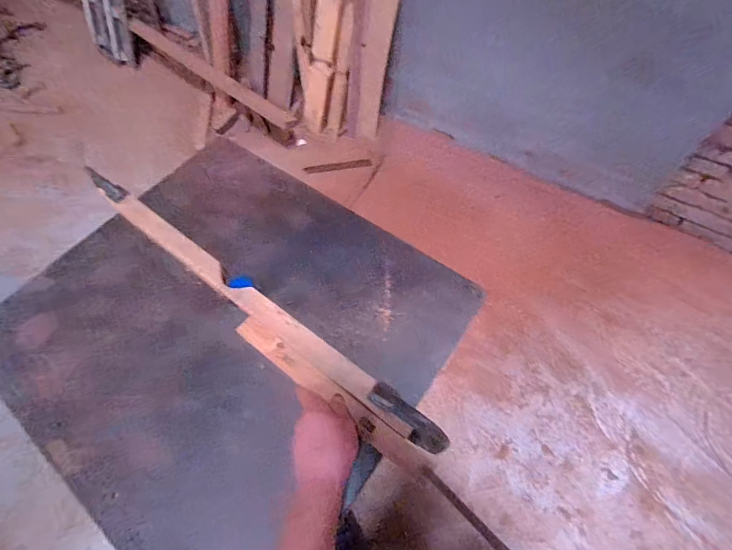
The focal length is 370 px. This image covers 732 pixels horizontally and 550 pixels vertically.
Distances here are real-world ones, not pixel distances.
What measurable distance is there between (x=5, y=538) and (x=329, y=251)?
138.6cm

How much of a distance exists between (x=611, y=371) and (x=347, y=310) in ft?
3.790

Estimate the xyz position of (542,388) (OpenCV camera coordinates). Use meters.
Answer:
(0.603, 0.389, 1.279)

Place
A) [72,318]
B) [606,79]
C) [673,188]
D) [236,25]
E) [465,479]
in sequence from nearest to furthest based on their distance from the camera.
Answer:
[72,318] → [465,479] → [606,79] → [673,188] → [236,25]

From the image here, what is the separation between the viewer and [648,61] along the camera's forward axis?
1.154 metres

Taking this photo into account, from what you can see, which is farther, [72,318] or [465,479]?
[465,479]

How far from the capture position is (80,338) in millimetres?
577

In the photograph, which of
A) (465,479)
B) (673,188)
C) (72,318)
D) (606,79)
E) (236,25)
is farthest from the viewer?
(236,25)

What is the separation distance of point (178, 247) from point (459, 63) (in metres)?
1.384

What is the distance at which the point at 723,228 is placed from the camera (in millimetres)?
1386

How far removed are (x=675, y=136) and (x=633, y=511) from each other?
3.988 ft

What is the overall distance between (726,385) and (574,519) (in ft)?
2.307

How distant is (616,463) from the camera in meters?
1.168

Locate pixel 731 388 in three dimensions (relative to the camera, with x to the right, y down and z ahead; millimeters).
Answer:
(1219, 378, 1247)

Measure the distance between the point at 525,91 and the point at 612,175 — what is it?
19.47 inches

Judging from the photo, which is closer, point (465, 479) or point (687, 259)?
point (465, 479)

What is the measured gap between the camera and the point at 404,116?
1703 millimetres

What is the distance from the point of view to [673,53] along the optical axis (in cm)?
109.9

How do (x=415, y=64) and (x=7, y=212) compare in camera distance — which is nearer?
(x=415, y=64)

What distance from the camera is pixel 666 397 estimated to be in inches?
49.14

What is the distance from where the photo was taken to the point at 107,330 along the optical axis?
58.0cm

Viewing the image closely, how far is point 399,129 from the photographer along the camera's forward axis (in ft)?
5.682

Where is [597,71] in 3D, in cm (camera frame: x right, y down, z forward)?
(78.3, -68.7, 126.1)
